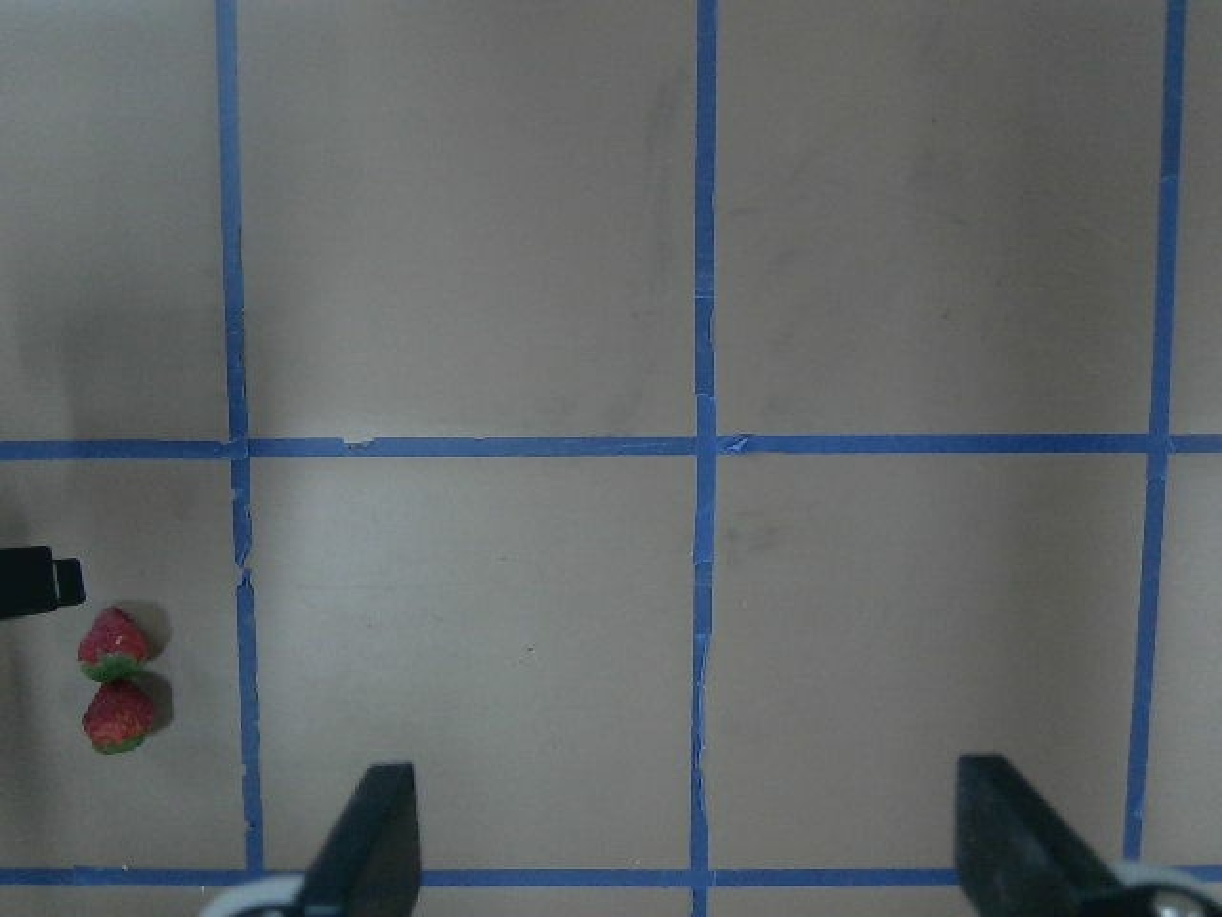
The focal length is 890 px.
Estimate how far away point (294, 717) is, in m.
0.473
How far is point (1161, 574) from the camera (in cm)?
46.6
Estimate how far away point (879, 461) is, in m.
0.461
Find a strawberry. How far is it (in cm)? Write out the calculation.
Pixel: (111, 650)
Endpoints: (91, 628), (134, 672)
Size in the image = sqrt((134 - 91)^2 + (672 - 628)^2) = 62 px
True size ≈ 3.1 cm
Distance from the camera = focal length * true size / size in the image = 890 * 3.1 / 62 = 44.5 cm
